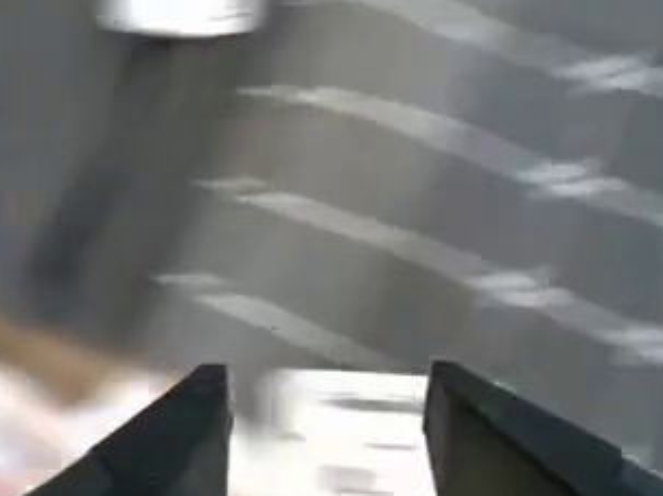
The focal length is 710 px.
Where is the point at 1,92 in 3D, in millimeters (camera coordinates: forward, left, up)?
(247, 120, 57)

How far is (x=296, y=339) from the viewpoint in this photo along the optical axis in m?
0.20

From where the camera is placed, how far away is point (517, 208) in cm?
20.1

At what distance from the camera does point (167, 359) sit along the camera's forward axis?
20.8 centimetres

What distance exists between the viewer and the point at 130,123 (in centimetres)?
23.3

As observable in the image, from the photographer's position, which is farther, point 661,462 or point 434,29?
point 434,29

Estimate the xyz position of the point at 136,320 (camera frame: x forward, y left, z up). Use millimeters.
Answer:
(213, 60, -22)

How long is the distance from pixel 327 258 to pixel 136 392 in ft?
0.23

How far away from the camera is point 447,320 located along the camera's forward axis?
196 millimetres

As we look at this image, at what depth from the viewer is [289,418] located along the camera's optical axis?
0.645 ft

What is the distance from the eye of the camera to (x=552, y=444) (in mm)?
78

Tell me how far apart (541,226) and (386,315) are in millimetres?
48

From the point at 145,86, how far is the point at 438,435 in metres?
0.18

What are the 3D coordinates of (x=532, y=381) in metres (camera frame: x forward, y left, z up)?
(0.188, -0.051, -0.034)

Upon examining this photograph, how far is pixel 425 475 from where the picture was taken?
0.19m

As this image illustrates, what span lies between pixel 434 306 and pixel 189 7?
0.12 m

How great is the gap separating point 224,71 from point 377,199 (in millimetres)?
69

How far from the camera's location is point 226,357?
20.5cm

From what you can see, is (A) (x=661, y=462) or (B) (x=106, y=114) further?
(B) (x=106, y=114)

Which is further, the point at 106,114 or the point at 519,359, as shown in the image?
the point at 106,114

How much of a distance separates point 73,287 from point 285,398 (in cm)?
7.9
